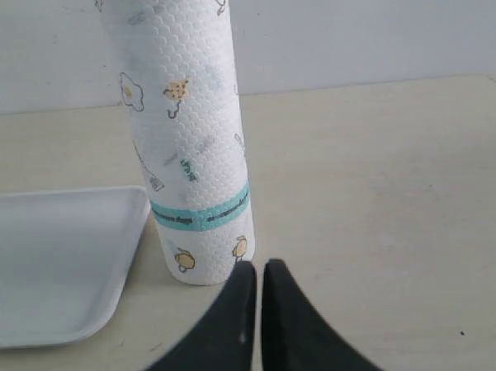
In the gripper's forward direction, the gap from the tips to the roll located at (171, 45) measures 14.8 cm.
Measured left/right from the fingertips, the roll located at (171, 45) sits 5.1 cm left.
